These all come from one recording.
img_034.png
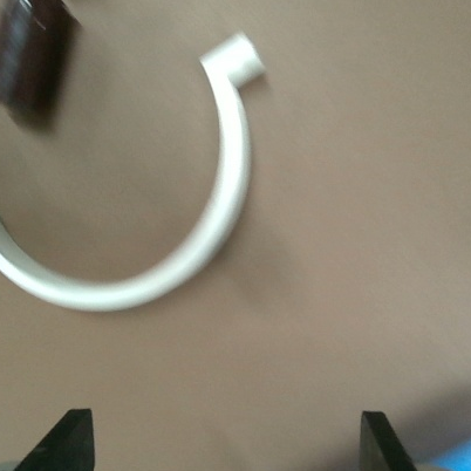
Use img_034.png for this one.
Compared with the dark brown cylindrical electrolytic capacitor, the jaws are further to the right in the image.
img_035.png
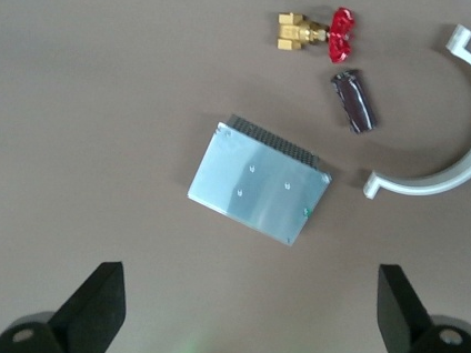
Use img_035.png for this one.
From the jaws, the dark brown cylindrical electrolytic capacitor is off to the right as seen in the photo.
